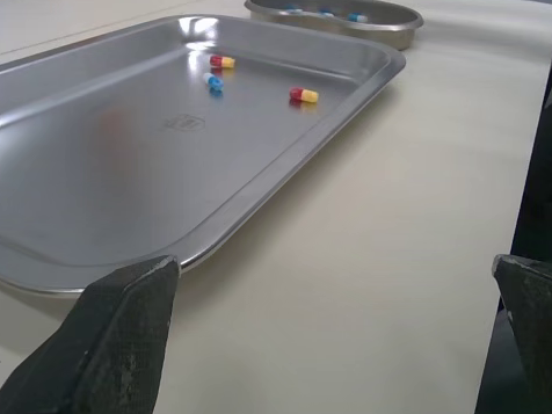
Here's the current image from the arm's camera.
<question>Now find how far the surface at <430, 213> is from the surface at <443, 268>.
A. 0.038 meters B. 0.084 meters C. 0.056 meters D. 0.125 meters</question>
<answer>A. 0.038 meters</answer>
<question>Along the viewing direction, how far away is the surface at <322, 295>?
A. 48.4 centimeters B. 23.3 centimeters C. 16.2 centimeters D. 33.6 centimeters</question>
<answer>C. 16.2 centimeters</answer>
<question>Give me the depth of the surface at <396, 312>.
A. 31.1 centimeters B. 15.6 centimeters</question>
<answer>B. 15.6 centimeters</answer>
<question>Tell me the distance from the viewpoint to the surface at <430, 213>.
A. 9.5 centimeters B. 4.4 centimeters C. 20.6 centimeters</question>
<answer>C. 20.6 centimeters</answer>
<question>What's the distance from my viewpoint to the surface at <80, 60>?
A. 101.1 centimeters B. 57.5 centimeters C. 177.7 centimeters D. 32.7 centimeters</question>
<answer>D. 32.7 centimeters</answer>
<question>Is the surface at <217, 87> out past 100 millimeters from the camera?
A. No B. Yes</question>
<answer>B. Yes</answer>
